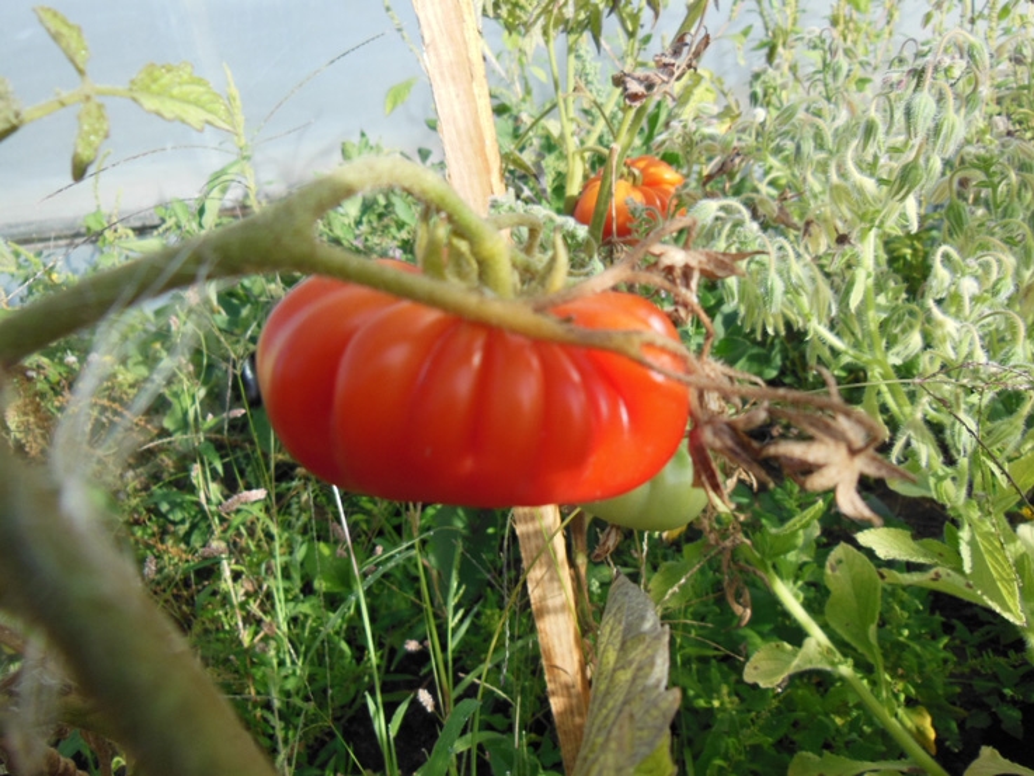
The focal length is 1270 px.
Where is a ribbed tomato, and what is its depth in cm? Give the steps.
Location: (463, 400)
Opposite edges: (261, 375), (682, 425)
Size in pixels = sqrt((682 - 261)^2 + (425 - 375)^2) = 424 px
True size ≈ 10.9 cm
Depth = focal length * true size / size in pixels = 1270 * 10.9 / 424 = 32.6 cm
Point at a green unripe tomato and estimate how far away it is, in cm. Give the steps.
Location: (657, 500)
Opposite edges: (594, 517), (702, 489)
Size in pixels = sqrt((702 - 594)^2 + (517 - 489)^2) = 112 px
True size ≈ 3.8 cm
Depth = focal length * true size / size in pixels = 1270 * 3.8 / 112 = 43.1 cm
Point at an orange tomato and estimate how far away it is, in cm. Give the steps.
Location: (632, 188)
Opposite edges: (577, 221), (678, 171)
Size in pixels = sqrt((678 - 577)^2 + (221 - 171)^2) = 113 px
True size ≈ 7.0 cm
Depth = focal length * true size / size in pixels = 1270 * 7.0 / 113 = 78.7 cm
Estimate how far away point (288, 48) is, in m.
0.877
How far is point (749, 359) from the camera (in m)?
0.775
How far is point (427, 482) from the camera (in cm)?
32.5
